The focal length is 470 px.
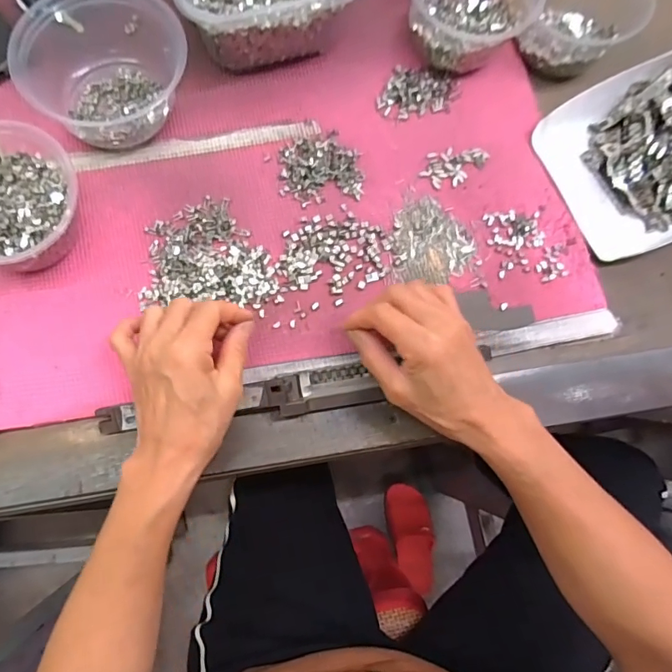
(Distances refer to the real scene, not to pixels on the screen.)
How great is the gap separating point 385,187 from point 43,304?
310 millimetres

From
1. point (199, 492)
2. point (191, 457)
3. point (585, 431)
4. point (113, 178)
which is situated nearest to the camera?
point (191, 457)

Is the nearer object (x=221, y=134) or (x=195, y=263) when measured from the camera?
(x=195, y=263)

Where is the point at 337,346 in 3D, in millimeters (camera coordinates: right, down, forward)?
(-2, 12, 395)

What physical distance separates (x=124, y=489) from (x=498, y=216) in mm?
380

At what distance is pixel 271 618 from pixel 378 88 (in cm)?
57.1

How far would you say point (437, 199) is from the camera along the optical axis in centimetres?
45.2

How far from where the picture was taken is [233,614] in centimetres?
49.7

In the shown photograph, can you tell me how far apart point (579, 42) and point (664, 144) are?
0.459 feet

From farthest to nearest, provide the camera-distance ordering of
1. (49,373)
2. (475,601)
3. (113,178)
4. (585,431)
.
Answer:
(585,431)
(475,601)
(113,178)
(49,373)

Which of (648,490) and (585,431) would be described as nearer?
(648,490)

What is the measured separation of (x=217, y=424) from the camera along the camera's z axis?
0.30 metres

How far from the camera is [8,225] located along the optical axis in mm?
340

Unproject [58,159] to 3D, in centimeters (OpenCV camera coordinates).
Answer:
(-21.4, -13.3, 35.7)

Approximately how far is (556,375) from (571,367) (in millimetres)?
16

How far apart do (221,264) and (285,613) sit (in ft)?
1.34

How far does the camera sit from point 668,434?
2.981 ft

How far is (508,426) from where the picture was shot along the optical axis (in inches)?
12.99

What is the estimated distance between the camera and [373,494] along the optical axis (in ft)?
3.43

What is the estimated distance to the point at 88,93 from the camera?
1.424ft

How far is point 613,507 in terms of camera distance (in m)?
0.34

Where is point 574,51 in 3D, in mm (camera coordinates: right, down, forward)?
(222, -267, 521)

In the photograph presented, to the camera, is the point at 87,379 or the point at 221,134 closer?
the point at 87,379
